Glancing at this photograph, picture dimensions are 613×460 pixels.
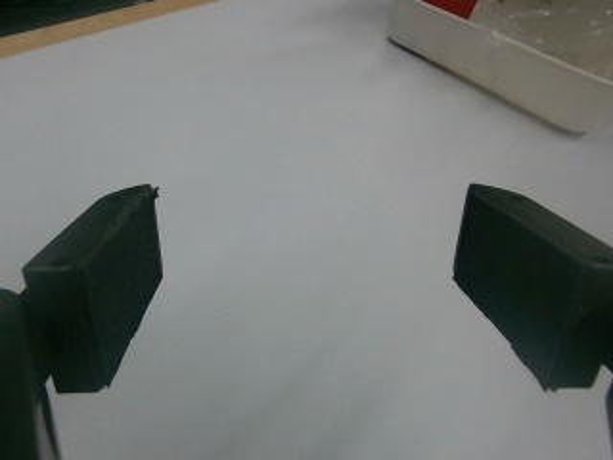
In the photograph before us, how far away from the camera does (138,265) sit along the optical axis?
0.088m

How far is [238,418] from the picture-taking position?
0.177 meters

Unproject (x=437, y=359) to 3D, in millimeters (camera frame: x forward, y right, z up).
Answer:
(211, 65, -64)

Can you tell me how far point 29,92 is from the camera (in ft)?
0.985

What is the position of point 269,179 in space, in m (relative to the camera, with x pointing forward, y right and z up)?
(0.276, -0.025, 0.034)

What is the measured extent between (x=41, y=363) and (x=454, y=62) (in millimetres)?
409

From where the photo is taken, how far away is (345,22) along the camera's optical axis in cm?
45.2

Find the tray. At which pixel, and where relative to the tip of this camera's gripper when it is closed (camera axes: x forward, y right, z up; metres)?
[531,71], offset (0.237, 0.183, 0.123)

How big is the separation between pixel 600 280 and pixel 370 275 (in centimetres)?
16.6

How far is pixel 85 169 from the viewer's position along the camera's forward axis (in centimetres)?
25.8

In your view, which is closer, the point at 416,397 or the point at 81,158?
the point at 416,397

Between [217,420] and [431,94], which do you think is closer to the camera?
[217,420]

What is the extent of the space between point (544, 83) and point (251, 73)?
0.240m

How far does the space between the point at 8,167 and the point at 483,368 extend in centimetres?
29.8

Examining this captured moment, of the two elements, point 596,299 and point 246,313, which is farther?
point 246,313

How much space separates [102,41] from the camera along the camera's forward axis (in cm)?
36.0

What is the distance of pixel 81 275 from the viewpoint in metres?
0.067

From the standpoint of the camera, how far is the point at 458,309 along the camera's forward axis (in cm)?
23.1
